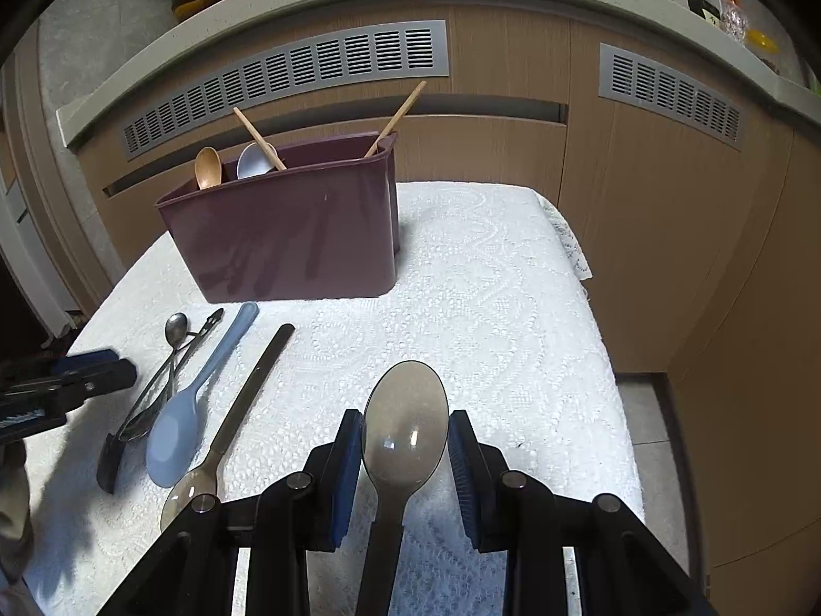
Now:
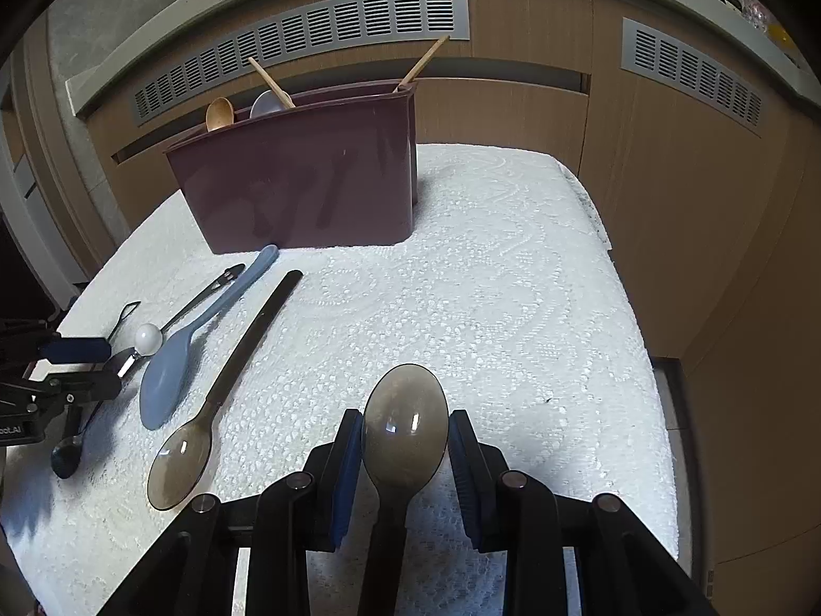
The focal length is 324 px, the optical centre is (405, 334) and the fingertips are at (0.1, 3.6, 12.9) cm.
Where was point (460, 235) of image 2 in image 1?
[440, 284]
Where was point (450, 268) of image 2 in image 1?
[431, 320]
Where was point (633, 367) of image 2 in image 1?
[602, 408]
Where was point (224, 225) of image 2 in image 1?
[216, 277]
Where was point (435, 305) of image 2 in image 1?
[417, 358]
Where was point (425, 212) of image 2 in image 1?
[407, 260]
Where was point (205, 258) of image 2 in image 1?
[200, 306]
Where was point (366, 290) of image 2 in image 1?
[353, 344]
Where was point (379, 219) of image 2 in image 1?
[364, 271]
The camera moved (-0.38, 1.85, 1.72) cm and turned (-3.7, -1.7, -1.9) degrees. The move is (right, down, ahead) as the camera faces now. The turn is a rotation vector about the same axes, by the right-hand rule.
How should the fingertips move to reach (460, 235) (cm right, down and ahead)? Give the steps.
Match in image 1: (440, 284)
Lens distortion: too large to triangulate
Depth ≈ 22.5 cm
Right of the camera ≈ 4.0 cm
Down from the camera ≈ -7.2 cm
From the fingertips = (right, down, depth) - fingertips = (4.0, -7.2, 22.5) - (0.1, 3.6, 12.9) = (3.9, -10.8, 9.6) cm
If I closed now, would that point be between the fingertips? no
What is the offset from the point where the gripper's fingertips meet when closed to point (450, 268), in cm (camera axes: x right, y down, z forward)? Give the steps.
Match in image 1: (431, 320)
Lens distortion: small
Corrected for the turn = (431, 320) rotated by (3.7, 1.7, 1.9) degrees = (442, 300)
Shift in y = 300 - 268 = 32 px
Pixels from centre = 300 - 334 = -34 px
Depth = (focal length × move down - pixels from centre × move ahead) / shift = (324 × 1.85 - (-34) × 1.72) / 32 = (599.4 - (-58.48)) / 32 = 657.88 / 32 = 20.6 cm
Right of the camera ≈ 3.0 cm
Down from the camera ≈ -4.3 cm
From the fingertips = (right, down, depth) - fingertips = (3.0, -4.3, 20.6) - (0.1, 3.6, 12.9) = (2.9, -7.9, 7.7) cm
If I closed now, would that point be between the fingertips? no
